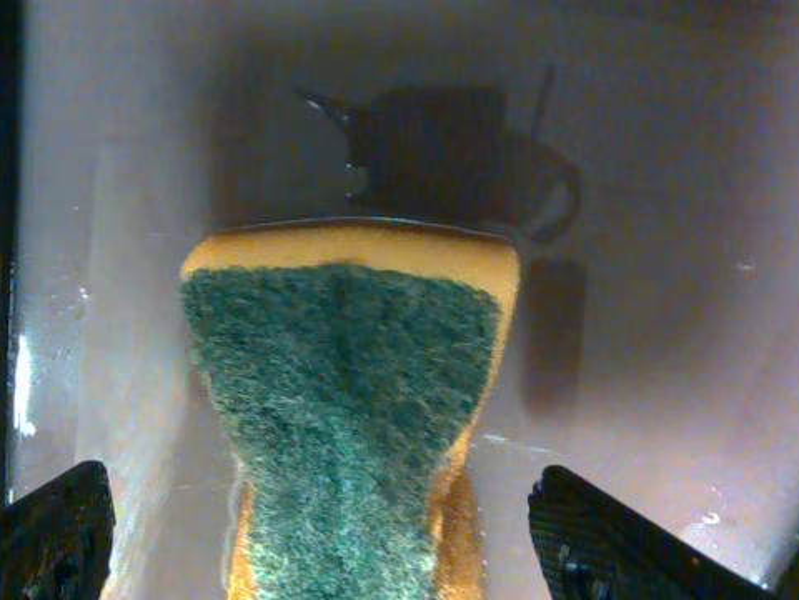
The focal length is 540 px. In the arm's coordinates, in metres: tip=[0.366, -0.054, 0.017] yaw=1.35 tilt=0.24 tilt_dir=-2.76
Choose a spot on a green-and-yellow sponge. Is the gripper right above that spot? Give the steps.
Green-and-yellow sponge: at (343, 392)
Spot straight below the gripper: (316, 492)
Gap right in the picture ≈ 0.005 m
Gap up in the picture ≈ 0.022 m
Picture right, in the arm's axes = (cos(yaw), sin(yaw)) = (cos(1.35), sin(1.35)) = (0.219, 0.976)
Picture up, in the arm's axes = (-sin(yaw), cos(yaw)) = (-0.976, 0.219)
Move = gap right × picture right + gap up × picture up = 0.005 × (0.219, 0.976) + 0.022 × (-0.976, 0.219) = (-0.020, 0.010) m
Goal = tip + move = (0.366, -0.054) + (-0.020, 0.010) = (0.346, -0.044) m
Length of the move = √((-0.020)² + 0.010²) = 0.022 m
Lined up (within 0.02 m)? 0.022 ≥ 0.02, so no
